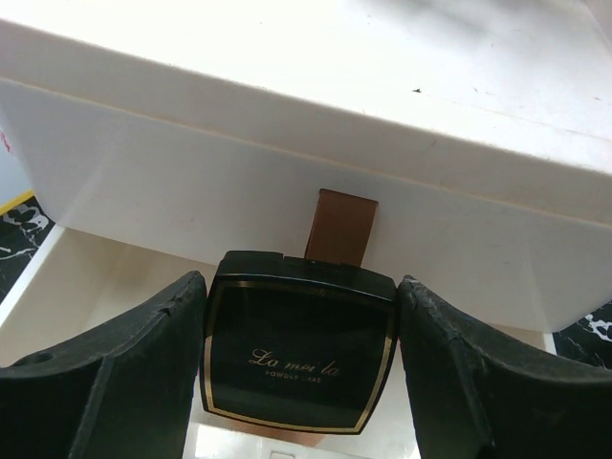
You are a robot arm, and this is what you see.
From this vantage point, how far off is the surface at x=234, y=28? 5.8 in.
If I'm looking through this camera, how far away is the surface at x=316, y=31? 6.1 in.
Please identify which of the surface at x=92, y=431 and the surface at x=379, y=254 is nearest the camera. The surface at x=92, y=431.
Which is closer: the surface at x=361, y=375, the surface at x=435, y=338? The surface at x=435, y=338.
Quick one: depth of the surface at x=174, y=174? 6.0 in.
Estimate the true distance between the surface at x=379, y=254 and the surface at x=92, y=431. 4.8 in.
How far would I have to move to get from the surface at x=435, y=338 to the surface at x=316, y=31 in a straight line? 4.7 in.
